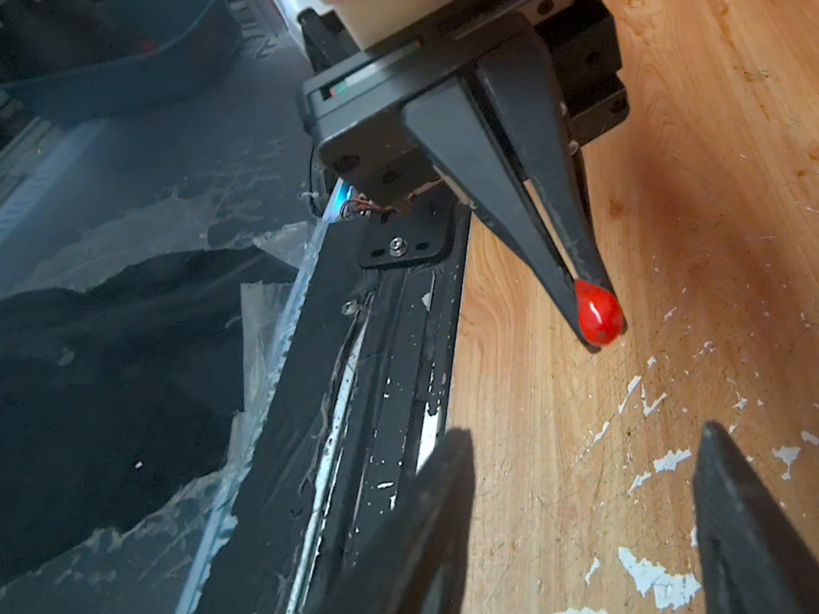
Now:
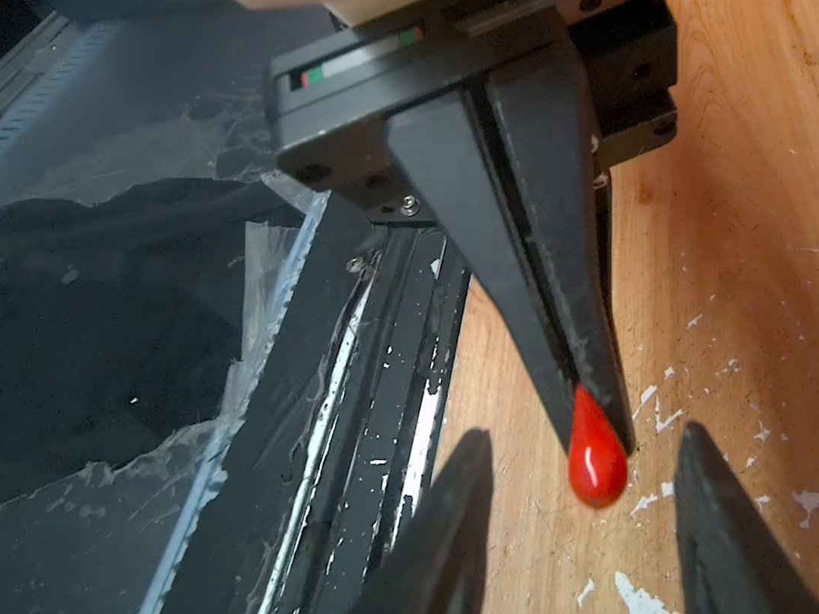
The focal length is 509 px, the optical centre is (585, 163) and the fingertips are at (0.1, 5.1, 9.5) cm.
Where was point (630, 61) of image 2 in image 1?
[583, 49]
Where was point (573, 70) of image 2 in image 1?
[540, 49]
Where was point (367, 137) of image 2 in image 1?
[389, 123]
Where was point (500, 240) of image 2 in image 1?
[501, 179]
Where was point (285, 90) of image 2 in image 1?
[318, 101]
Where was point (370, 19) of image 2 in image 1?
[379, 40]
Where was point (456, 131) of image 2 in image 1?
[457, 106]
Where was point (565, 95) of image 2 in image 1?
[535, 65]
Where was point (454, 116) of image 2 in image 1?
[455, 95]
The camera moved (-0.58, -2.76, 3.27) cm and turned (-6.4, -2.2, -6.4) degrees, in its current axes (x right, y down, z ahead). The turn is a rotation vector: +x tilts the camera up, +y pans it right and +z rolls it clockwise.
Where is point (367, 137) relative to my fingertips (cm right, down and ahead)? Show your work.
In image 1: (389, 123)
Lens distortion: small
Corrected for the turn = (389, 123) rotated by (6.4, 2.2, 6.4) degrees = (417, 45)
Shift in y = 45 - 137 = -92 px
Pixels from centre = 45 - 163 = -118 px
Depth = (focal length × move down - pixels from centre × move ahead) / shift = (509 × (-2.76) - (-118) × 3.27) / (-92) = (-1404.84 - (-385.86)) / (-92) = -1018.98 / (-92) = 11.1 cm
Right of the camera = (x - centre x) × depth / focal length = (367 - 585) × 11.1 / 509 = -4.8 cm
Down from the camera = (y - centre y) × depth / focal length = (137 - 163) × 11.1 / 509 = -0.6 cm
From the fingertips = (right, down, depth) - fingertips = (-4.8, -0.6, 11.1) - (0.1, 5.1, 9.5) = (-4.9, -5.7, 1.6) cm
Is that point where the fingertips would close? no
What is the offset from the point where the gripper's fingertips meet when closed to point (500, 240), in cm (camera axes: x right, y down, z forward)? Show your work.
In image 1: (501, 179)
Lens distortion: small
Corrected for the turn = (501, 179) rotated by (6.4, 2.2, 6.4) degrees = (523, 114)
Shift in y = 114 - 240 = -126 px
Pixels from centre = 114 - 163 = -49 px
Depth = (focal length × move down - pixels from centre × move ahead) / shift = (509 × (-2.76) - (-49) × 3.27) / (-126) = (-1404.84 - (-160.23)) / (-126) = -1244.61 / (-126) = 9.9 cm
Right of the camera = (x - centre x) × depth / focal length = (500 - 585) × 9.9 / 509 = -1.7 cm
Down from the camera = (y - centre y) × depth / focal length = (240 - 163) × 9.9 / 509 = 1.5 cm
From the fingertips = (right, down, depth) - fingertips = (-1.7, 1.5, 9.9) - (0.1, 5.1, 9.5) = (-1.8, -3.6, 0.4) cm
Is that point where the fingertips would close? no
